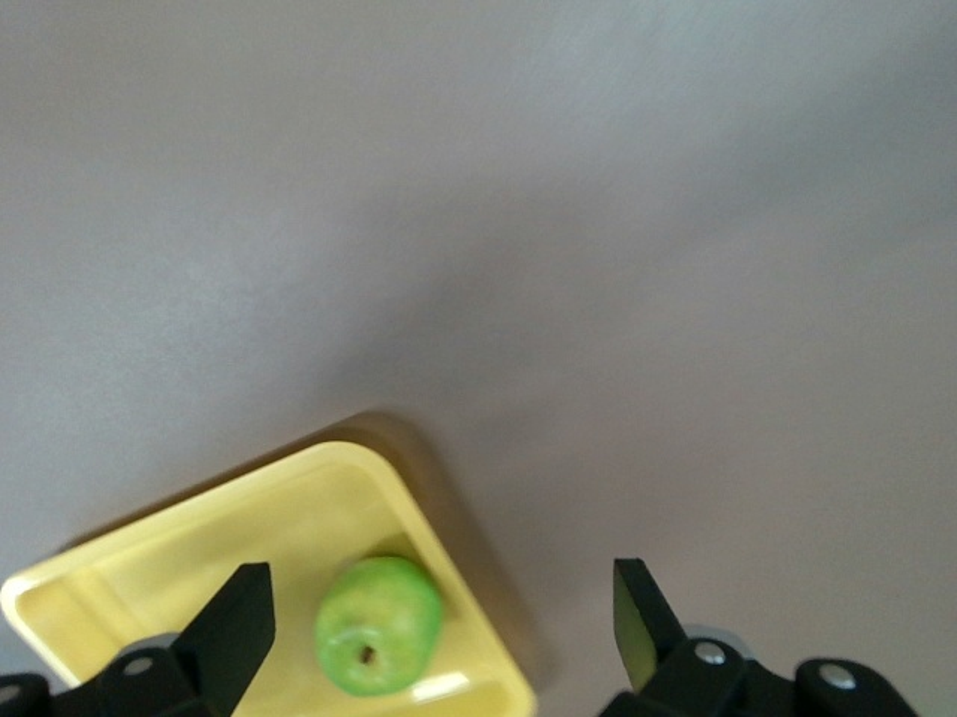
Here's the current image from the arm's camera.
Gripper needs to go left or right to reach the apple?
left
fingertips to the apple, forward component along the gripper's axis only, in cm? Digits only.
17.3
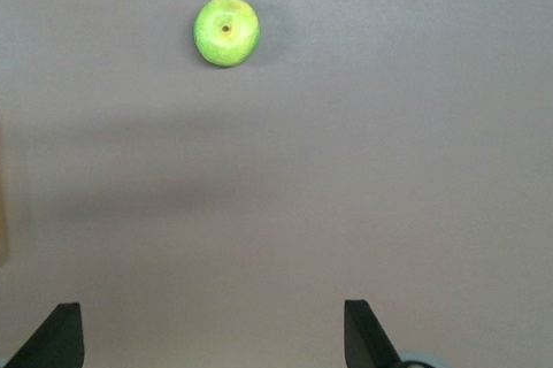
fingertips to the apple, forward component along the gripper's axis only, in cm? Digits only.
36.8
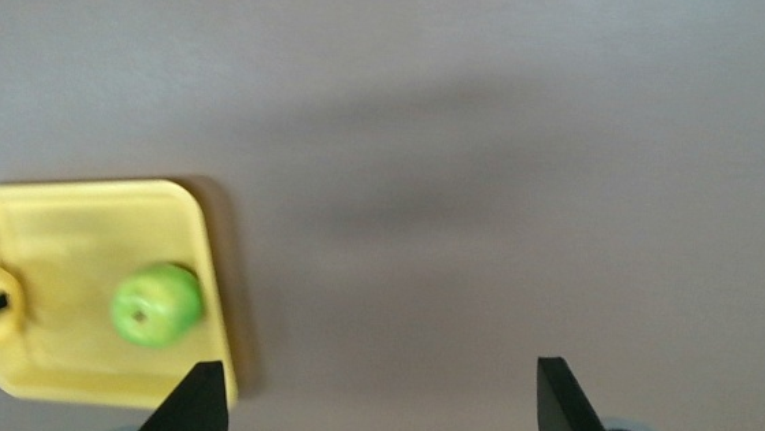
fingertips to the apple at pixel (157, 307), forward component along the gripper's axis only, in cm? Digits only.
33.9
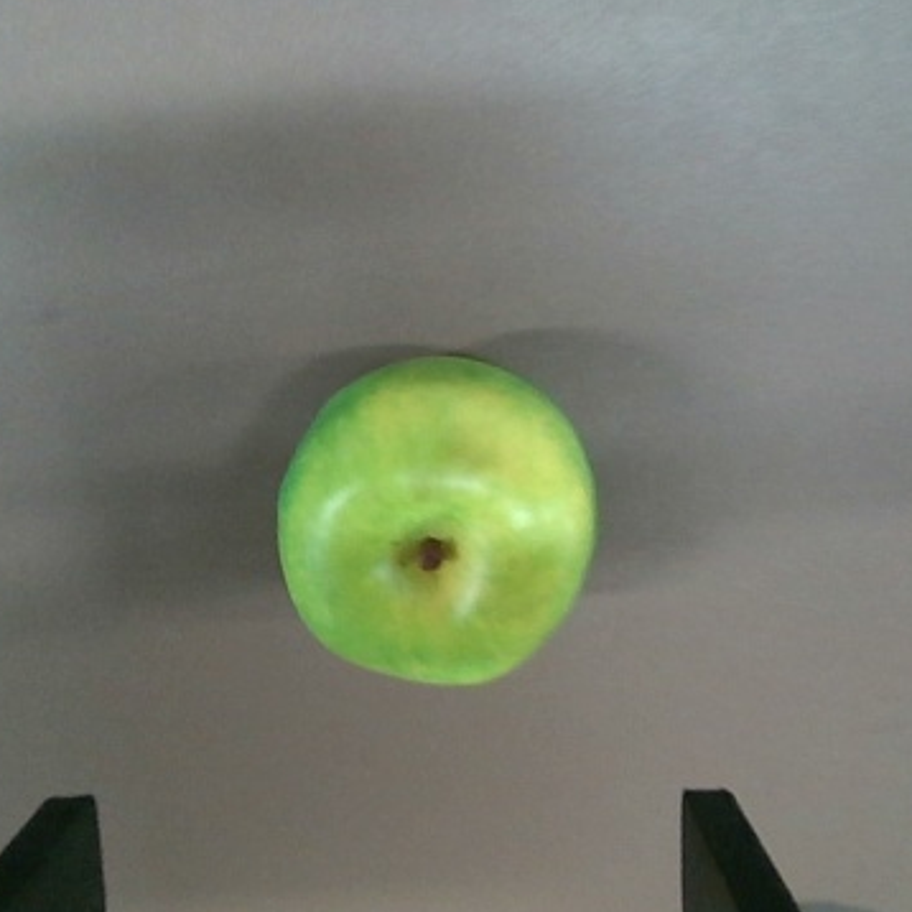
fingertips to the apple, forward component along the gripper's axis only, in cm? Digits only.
6.5
